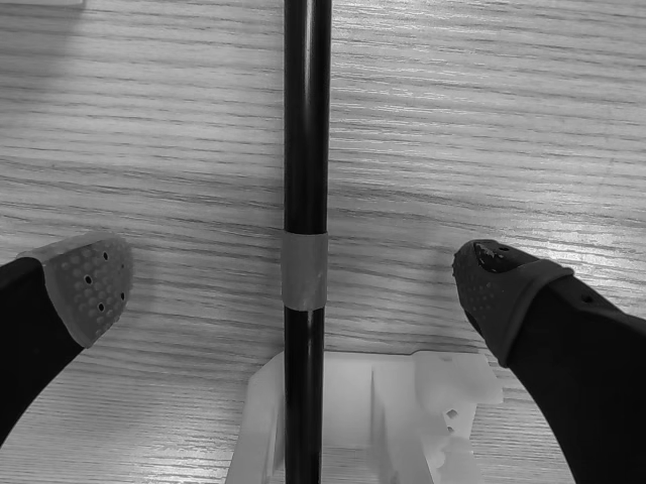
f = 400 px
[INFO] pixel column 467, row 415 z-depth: 13.4 centimetres
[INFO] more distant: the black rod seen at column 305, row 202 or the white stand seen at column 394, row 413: the white stand
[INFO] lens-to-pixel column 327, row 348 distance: 14.8 centimetres
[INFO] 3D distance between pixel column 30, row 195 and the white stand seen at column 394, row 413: 13.9 centimetres
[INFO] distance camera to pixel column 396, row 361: 14.4 centimetres
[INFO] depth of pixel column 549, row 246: 13.5 centimetres
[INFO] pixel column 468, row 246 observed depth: 10.8 centimetres
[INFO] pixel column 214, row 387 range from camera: 15.4 centimetres
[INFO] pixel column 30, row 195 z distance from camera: 12.9 centimetres
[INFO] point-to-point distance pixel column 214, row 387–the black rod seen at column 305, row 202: 9.3 centimetres
